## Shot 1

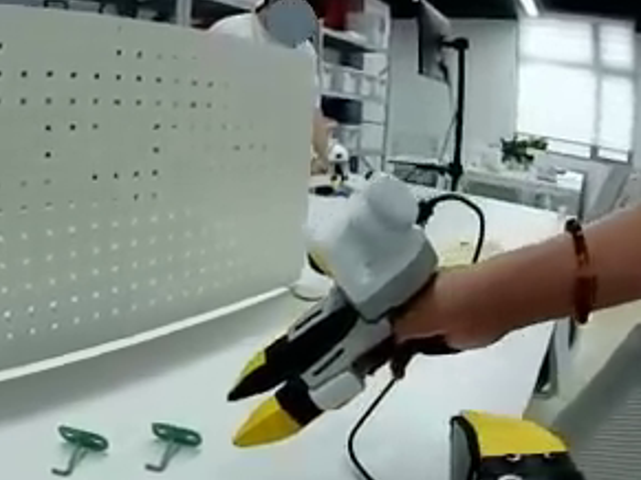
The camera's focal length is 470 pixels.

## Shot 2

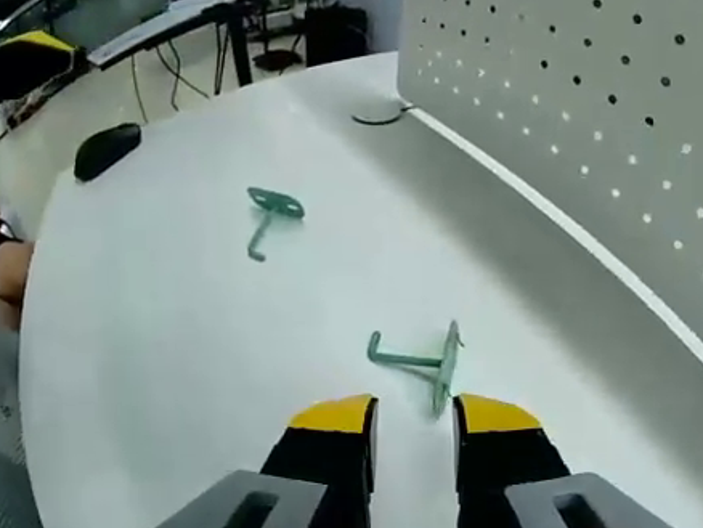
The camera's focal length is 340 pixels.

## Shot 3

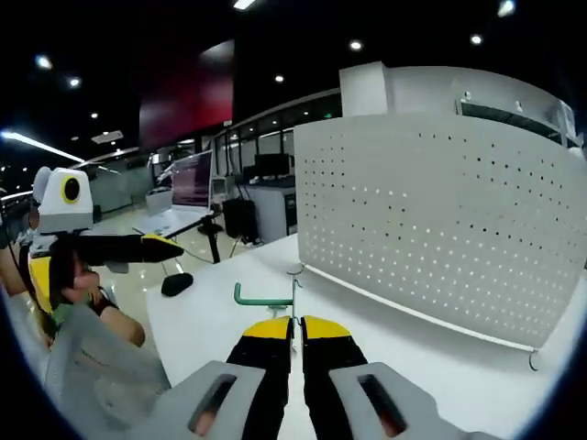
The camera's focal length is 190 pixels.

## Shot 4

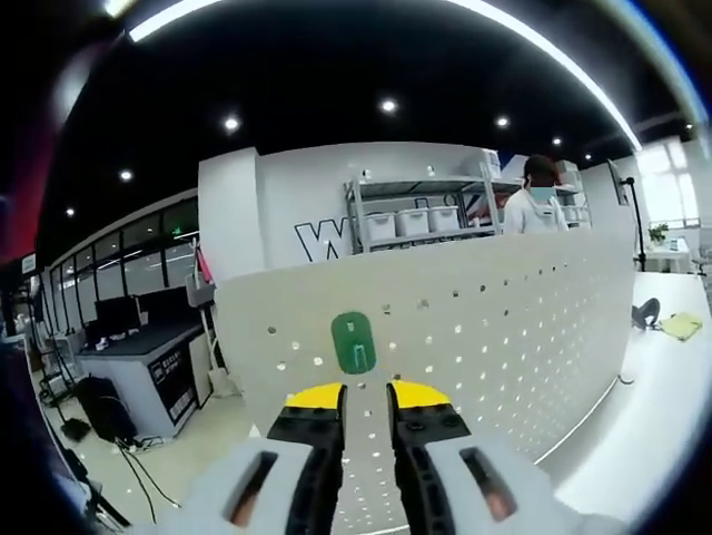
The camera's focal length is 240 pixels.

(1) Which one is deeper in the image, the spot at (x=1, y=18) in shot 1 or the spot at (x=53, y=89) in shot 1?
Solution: It's the spot at (x=53, y=89) in shot 1.
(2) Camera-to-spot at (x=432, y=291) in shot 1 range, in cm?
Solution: 29.9 centimeters, roughly.
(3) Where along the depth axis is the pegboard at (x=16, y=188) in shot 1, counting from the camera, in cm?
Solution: It's about 35.2 centimeters away.
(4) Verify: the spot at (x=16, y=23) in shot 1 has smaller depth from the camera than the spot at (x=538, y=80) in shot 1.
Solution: Yes
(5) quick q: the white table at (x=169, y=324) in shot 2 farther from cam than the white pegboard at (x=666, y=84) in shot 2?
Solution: Yes
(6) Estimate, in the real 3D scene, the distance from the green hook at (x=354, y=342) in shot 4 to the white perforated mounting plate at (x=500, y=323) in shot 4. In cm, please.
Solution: Around 12.3 centimeters, point to point.
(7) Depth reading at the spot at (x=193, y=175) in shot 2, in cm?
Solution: It's about 27.2 centimeters away.
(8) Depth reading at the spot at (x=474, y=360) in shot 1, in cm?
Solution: Close to 57.7 centimeters.
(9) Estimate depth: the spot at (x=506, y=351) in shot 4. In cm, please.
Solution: 17.2 centimeters, roughly.
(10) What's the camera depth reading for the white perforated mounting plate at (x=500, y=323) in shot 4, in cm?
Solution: Approximately 16.9 centimeters.
